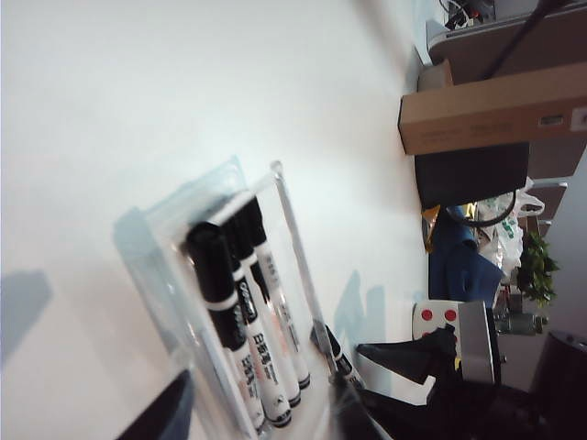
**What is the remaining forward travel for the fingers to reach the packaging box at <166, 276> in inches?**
3.9 inches

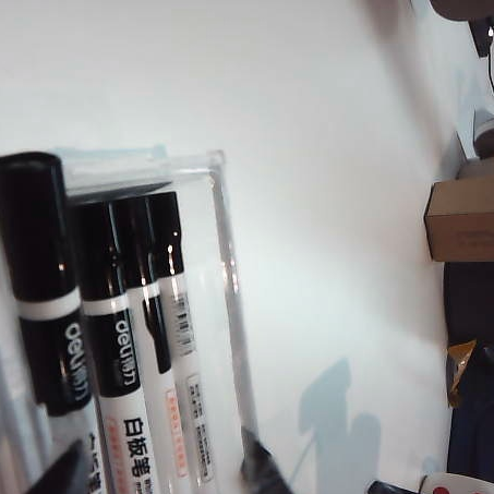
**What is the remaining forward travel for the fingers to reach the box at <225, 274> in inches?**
5.5 inches

